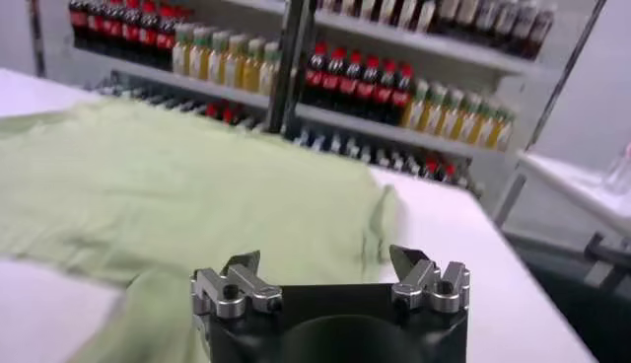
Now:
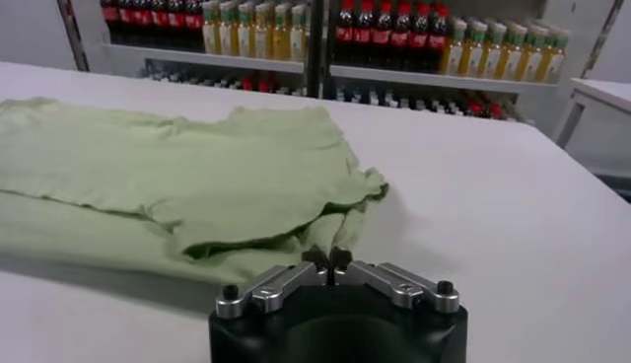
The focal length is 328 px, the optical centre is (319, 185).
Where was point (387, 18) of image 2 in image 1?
[356, 69]
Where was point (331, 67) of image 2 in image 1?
[297, 106]
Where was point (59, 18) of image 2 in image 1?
[25, 14]
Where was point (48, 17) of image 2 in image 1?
[14, 10]
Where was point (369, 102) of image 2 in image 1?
[331, 145]
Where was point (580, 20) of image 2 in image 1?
[525, 99]
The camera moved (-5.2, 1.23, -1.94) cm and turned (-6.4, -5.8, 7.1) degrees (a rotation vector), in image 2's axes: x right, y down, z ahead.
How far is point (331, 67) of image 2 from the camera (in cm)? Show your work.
Same point in image 1: (297, 106)
Lens distortion: small
Corrected for the turn = (297, 106) rotated by (6.4, 5.8, -7.1) degrees = (318, 68)
Shift in x = 318 - 331 = -13 px
Pixels from centre = 318 - 319 = -1 px
Depth = (focal length * move right - pixels from centre * move ahead) / shift = (328 * (-5.2) - (-1) * (-1.94)) / (-13) = (-1705.6 - 1.94) / (-13) = -1707.54 / (-13) = 131.3 cm
